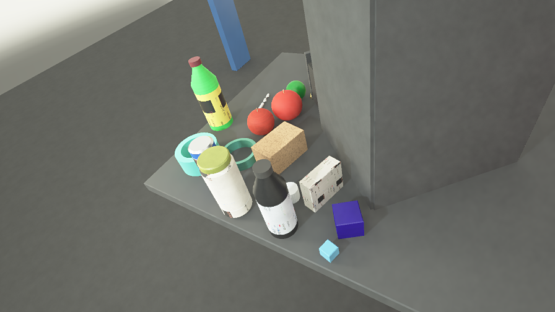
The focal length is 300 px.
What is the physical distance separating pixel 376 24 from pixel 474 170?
1.236 feet

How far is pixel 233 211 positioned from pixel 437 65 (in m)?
0.420

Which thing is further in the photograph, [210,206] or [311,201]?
[210,206]

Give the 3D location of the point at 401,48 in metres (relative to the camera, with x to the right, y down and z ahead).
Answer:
(0.143, -0.125, 0.345)

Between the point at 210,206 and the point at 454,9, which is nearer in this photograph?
the point at 454,9

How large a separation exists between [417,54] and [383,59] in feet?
0.146

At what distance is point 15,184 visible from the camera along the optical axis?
7.135 feet

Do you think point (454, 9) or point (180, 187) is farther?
point (180, 187)

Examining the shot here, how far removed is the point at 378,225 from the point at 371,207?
3.5 centimetres

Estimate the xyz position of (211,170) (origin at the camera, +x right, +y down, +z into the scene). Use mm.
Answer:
(-113, 25, 508)

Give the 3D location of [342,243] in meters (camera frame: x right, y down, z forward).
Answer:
(0.114, 0.152, 0.517)

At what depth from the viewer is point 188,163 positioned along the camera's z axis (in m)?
0.692

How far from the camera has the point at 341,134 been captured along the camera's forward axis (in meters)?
0.580

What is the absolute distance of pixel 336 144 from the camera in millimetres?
654

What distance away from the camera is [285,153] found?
65.3 centimetres

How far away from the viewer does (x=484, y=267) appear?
17.41 inches

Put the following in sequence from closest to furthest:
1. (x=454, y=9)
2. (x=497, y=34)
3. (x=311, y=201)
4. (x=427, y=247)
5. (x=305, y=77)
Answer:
(x=454, y=9) → (x=497, y=34) → (x=427, y=247) → (x=311, y=201) → (x=305, y=77)

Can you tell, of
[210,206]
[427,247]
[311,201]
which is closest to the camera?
[427,247]

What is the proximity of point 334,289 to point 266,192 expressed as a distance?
0.879 meters

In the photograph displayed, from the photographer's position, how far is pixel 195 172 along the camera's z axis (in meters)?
0.713

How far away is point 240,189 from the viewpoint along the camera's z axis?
1.848 ft

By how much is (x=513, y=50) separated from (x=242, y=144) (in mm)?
553

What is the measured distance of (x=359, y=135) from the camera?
477mm
